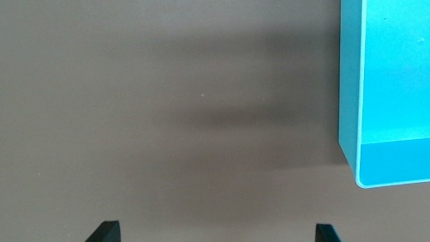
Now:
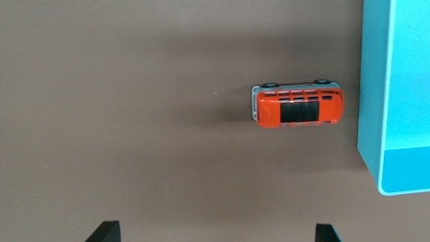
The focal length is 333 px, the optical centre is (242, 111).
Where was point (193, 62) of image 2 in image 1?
[175, 66]
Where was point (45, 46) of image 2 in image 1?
[29, 57]
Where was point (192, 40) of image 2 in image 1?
[173, 44]
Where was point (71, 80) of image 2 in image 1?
[56, 89]
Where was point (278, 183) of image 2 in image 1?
[269, 182]
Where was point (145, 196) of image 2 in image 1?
[137, 202]
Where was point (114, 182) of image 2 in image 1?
[105, 189]
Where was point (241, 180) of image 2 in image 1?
[232, 181]
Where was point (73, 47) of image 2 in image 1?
[56, 57]
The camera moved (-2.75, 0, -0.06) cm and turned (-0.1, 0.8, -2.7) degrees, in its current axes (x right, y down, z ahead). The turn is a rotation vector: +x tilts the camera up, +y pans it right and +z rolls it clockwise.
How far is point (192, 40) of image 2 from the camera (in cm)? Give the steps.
In image 1: (173, 44)
Lens distortion: small
Corrected for the turn = (173, 44) rotated by (0.1, -0.8, 2.7) degrees = (171, 40)
Shift in x = 171 − 192 = -21 px
Pixels from centre = 171 − 242 = -71 px
Depth = (focal length × move right − pixels from centre × move ahead) / shift = (333 × (-2.75) − (-71) × (-0.06)) / (-21) = (-915.75 − 4.26) / (-21) = -920.01 / (-21) = 43.8 cm
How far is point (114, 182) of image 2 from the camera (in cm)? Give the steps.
In image 1: (105, 189)
Lens distortion: small
Corrected for the turn = (105, 189) rotated by (0.1, -0.8, 2.7) degrees = (96, 182)
Shift in x = 96 − 114 = -18 px
Pixels from centre = 96 − 242 = -146 px
Depth = (focal length × move right − pixels from centre × move ahead) / shift = (333 × (-2.75) − (-146) × (-0.06)) / (-18) = (-915.75 − 8.76) / (-18) = -924.51 / (-18) = 51.4 cm
